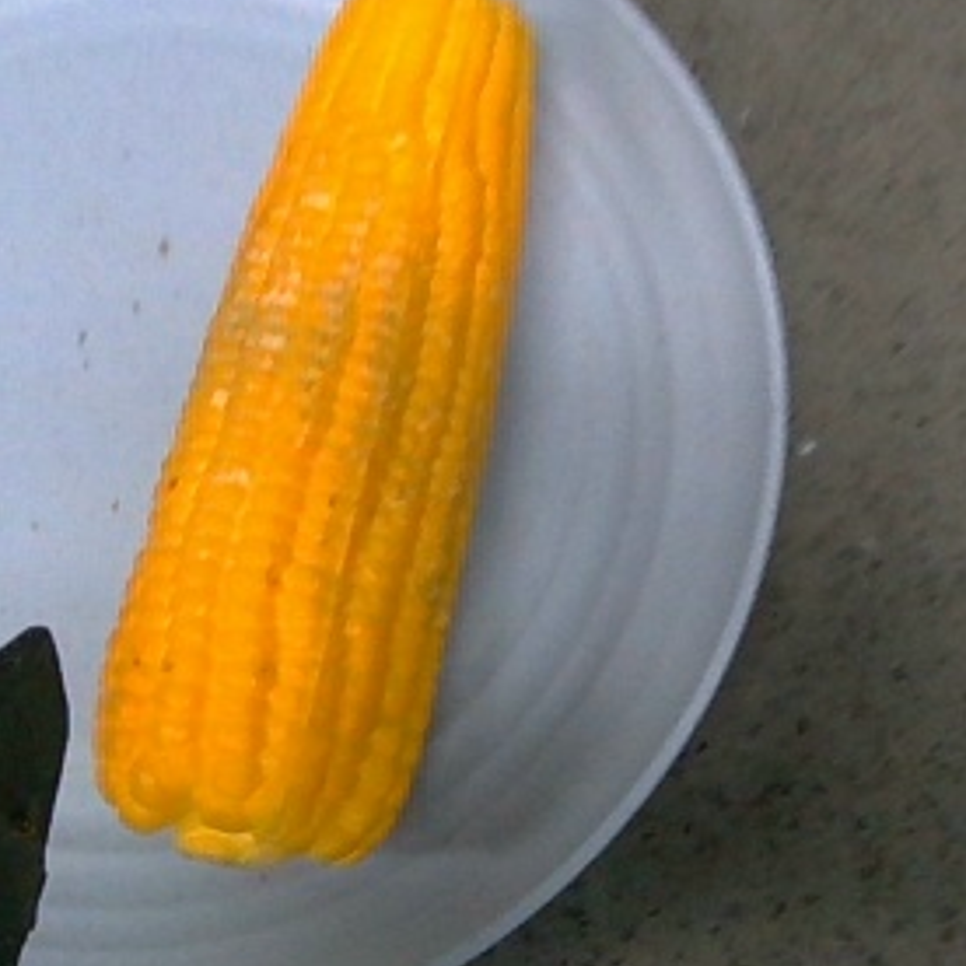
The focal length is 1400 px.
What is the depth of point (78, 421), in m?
0.253
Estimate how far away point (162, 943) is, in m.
0.219
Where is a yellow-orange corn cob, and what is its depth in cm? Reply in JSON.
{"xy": [274, 652], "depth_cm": 19.4}
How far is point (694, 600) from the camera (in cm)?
23.4
